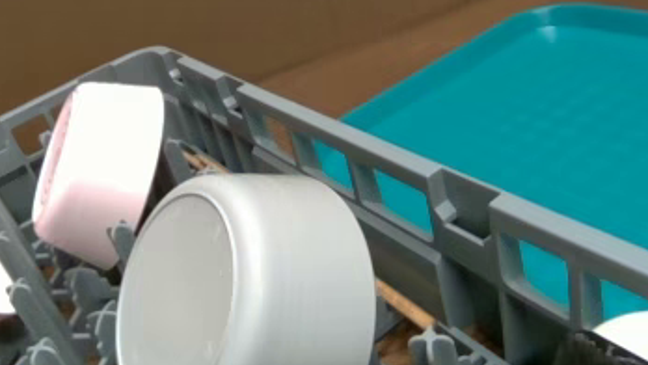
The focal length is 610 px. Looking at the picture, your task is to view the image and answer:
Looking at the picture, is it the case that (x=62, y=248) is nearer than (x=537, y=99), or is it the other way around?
(x=62, y=248)

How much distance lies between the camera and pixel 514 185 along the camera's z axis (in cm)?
37.3

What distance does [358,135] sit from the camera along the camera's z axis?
27.4 centimetres

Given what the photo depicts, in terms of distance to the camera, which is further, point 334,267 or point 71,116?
point 71,116

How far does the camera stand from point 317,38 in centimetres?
59.6

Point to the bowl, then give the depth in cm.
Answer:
[233,293], 19.7 cm

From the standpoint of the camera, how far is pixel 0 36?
1.645 ft

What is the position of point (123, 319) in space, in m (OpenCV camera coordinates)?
(-0.082, 0.055, 0.243)

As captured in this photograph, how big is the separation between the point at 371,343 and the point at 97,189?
0.18 meters

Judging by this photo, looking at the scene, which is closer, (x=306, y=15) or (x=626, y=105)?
(x=626, y=105)

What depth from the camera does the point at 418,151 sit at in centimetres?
42.7

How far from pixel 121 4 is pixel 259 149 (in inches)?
9.99

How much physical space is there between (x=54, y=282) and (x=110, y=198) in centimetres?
10.7

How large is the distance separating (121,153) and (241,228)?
13.9cm

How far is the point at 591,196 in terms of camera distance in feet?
1.15

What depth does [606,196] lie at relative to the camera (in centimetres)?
34.8

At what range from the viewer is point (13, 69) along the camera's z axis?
0.52 meters

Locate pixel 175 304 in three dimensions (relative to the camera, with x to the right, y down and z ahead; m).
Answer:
(-0.054, 0.044, 0.220)
